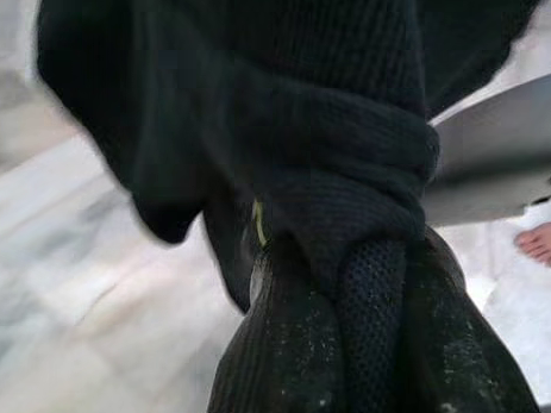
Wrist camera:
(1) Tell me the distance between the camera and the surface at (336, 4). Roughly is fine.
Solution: roughly 6 cm
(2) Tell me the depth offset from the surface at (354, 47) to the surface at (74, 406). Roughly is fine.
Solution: roughly 79 cm
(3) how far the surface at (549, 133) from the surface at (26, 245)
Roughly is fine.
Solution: roughly 93 cm
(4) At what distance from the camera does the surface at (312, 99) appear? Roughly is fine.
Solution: roughly 6 cm
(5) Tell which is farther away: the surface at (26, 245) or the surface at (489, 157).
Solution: the surface at (26, 245)
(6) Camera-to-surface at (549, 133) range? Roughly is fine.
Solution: roughly 31 cm
